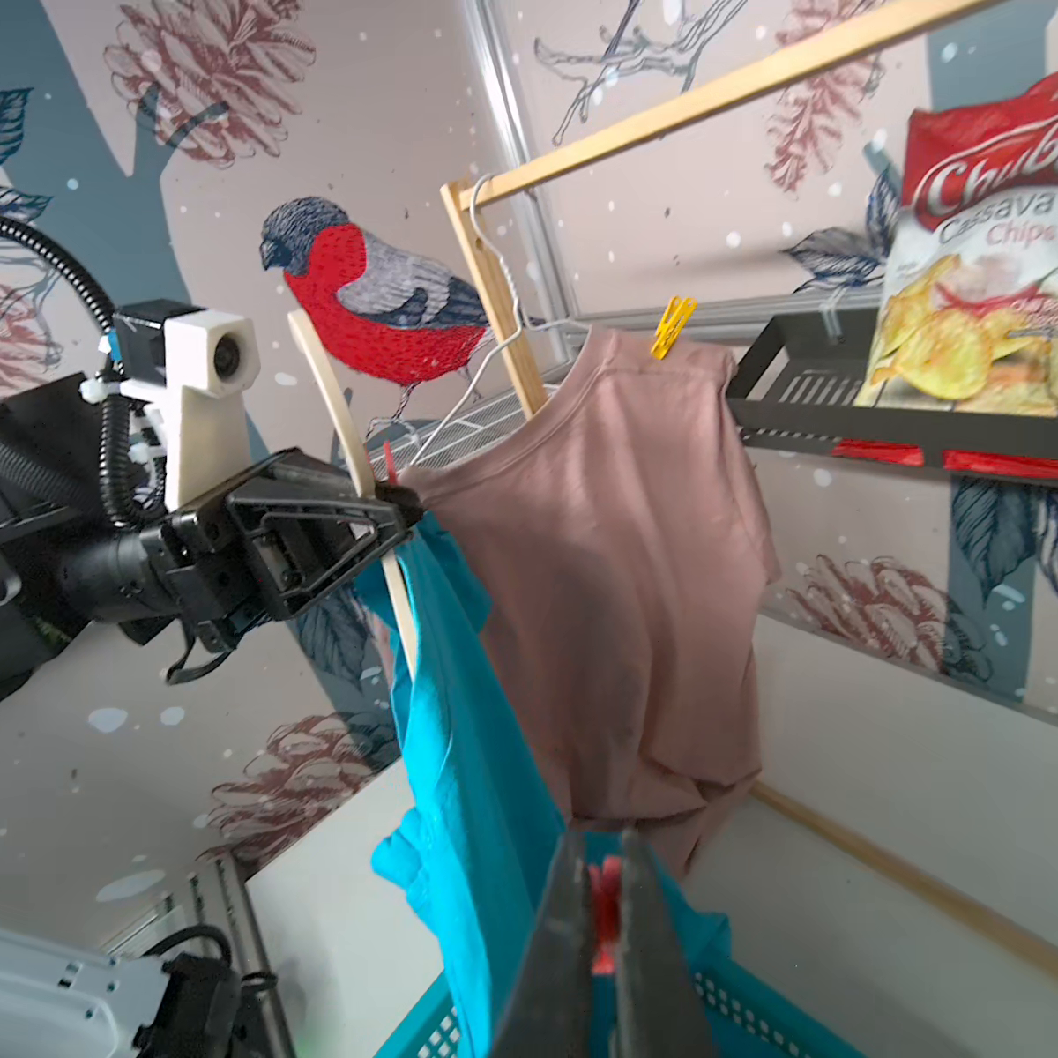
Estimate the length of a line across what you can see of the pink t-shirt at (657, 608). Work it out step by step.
Physical size ≈ 43.2 cm
Opposite edges: (554, 395), (746, 791)
Apparent size = √((746 - 554)² + (791 - 395)²) = 440 px
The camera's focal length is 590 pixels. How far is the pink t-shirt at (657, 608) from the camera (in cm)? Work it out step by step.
Distance from the camera = focal length × physical size / apparent size = 590 × 43.2 / 440 = 57.9 cm
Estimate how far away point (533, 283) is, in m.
0.917
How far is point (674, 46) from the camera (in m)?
0.639
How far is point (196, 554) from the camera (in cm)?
27.0
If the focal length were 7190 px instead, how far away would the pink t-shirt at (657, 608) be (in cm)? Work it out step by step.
Distance from the camera = focal length × physical size / apparent size = 7190 × 43.2 / 440 = 705.9 cm
